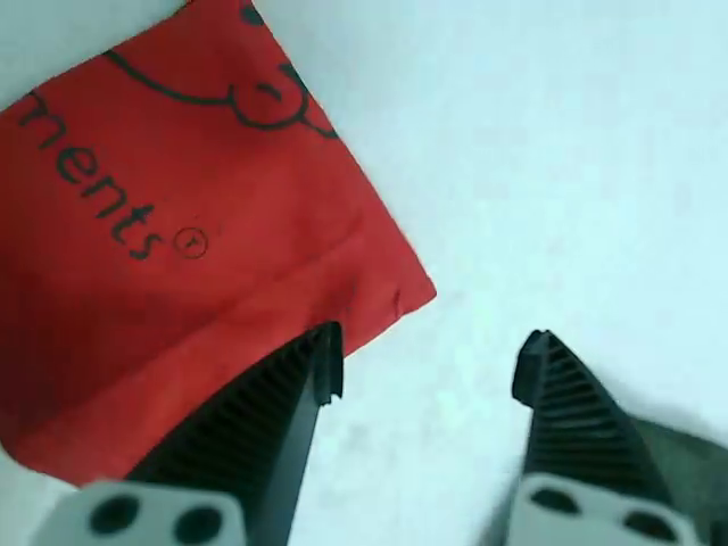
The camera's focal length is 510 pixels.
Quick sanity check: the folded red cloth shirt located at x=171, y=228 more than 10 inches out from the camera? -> no
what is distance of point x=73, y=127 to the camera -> ~7.8 inches
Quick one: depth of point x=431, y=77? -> ~8.6 inches
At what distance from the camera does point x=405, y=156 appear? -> ~8.7 inches
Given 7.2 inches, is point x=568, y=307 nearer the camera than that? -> no
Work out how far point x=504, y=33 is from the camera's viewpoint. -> ~8.7 inches
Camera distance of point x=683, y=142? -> ~9.5 inches
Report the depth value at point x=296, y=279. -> ~8.7 inches
